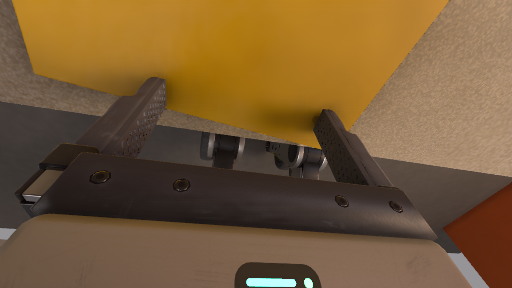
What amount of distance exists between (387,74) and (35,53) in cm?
21.9

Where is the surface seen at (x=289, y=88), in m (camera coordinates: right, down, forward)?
(0.023, -0.038, 0.143)

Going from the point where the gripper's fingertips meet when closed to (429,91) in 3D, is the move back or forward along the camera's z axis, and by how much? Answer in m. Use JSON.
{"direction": "forward", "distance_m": 0.024}

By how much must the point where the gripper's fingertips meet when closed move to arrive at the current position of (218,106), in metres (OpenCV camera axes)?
(-0.020, 0.000, -0.001)

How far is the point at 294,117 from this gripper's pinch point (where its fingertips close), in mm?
37

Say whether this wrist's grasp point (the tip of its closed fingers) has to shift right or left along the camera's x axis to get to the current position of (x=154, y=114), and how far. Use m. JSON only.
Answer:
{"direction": "left", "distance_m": 0.053}

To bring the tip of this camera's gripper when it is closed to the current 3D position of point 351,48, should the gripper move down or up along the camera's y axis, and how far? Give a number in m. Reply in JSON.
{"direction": "up", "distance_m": 0.032}

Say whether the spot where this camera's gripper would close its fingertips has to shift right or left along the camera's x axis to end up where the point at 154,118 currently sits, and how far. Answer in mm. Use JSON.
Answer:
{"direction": "left", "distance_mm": 53}

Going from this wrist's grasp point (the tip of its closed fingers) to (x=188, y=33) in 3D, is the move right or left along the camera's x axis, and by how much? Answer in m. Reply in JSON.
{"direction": "left", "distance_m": 0.032}

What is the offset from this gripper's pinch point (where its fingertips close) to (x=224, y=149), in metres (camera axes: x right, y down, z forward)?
(-0.073, 0.041, 0.375)

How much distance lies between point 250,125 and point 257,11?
0.247 feet

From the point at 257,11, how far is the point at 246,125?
7.5 cm

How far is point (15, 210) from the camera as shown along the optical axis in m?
1.36

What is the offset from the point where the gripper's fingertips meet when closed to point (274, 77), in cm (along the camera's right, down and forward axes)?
(1.9, -1.7, -1.3)

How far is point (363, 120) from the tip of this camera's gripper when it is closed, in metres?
0.11

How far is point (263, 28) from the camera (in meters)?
0.12

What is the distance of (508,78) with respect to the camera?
0.17 m

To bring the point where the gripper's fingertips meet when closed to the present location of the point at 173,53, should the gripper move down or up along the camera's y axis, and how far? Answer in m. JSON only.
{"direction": "up", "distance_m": 0.028}

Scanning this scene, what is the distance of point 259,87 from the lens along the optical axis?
14.1 centimetres

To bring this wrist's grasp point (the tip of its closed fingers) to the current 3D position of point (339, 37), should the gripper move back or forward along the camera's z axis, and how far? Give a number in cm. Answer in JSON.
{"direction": "back", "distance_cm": 2.6}
